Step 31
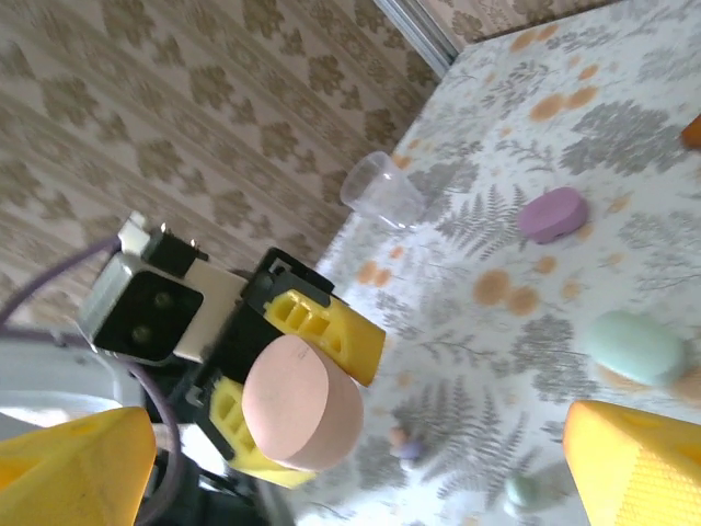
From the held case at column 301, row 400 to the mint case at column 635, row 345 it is 23.6 cm.
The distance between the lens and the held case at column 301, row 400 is 15.3 cm.
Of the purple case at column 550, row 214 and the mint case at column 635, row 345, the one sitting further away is the purple case.
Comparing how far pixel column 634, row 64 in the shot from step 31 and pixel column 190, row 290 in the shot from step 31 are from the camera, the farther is pixel column 634, row 64 in the shot from step 31.
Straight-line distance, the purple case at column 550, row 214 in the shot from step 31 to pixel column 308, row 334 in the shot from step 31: 29.0 cm.
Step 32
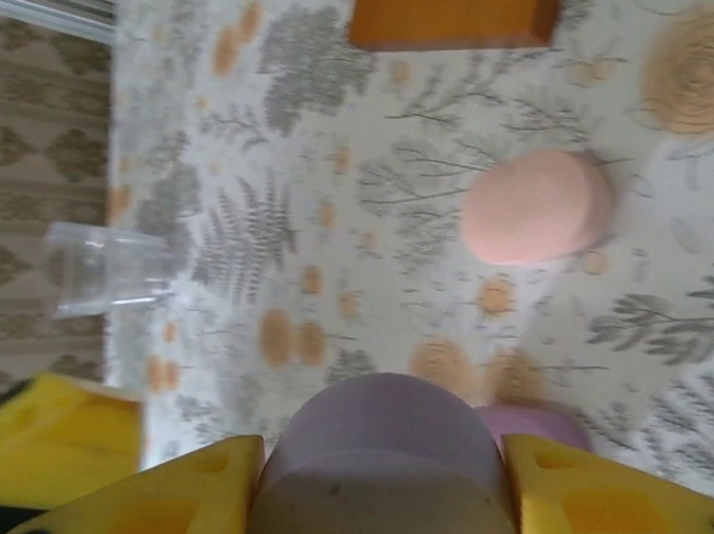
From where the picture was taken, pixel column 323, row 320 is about 34.7 cm away.
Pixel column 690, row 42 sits 19.0 cm from the camera.
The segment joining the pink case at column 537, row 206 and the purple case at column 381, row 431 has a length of 15.1 cm.
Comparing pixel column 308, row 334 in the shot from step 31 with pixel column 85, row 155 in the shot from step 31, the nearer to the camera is pixel column 308, row 334 in the shot from step 31.
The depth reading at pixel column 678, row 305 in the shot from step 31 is 29.3 cm.
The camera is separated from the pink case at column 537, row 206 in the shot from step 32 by 20.7 cm.
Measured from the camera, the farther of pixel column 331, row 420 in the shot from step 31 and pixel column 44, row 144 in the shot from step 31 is pixel column 44, row 144 in the shot from step 31.
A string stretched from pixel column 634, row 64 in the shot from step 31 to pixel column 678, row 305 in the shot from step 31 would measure 28.3 cm.
